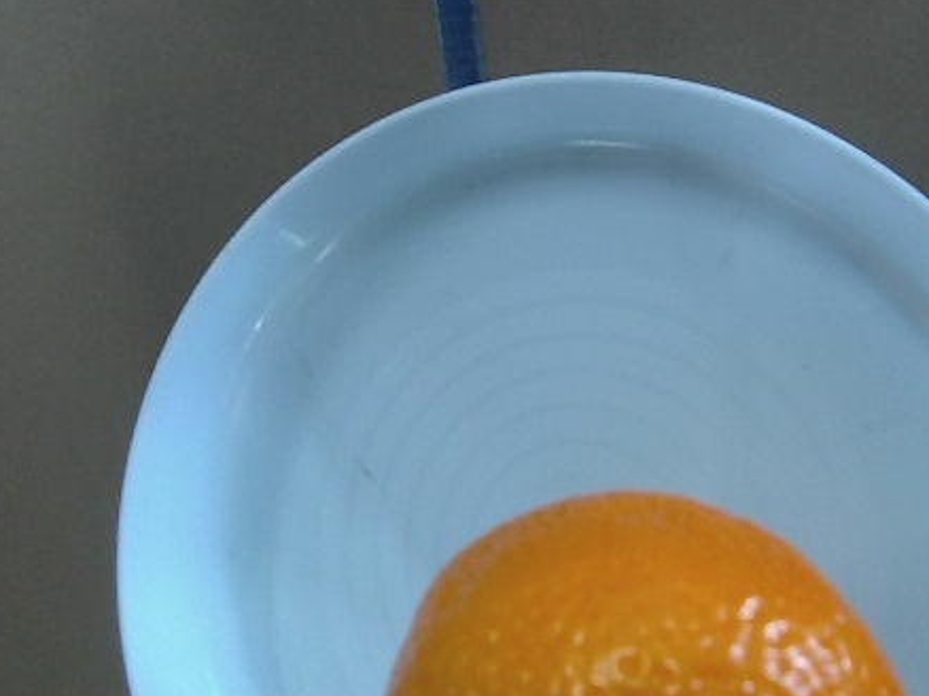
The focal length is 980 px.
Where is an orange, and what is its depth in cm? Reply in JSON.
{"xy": [616, 622], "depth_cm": 12.8}
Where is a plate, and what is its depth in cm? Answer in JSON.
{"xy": [554, 285], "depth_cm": 20.2}
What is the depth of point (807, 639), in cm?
13.0
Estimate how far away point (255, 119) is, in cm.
22.8
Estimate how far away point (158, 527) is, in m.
0.21
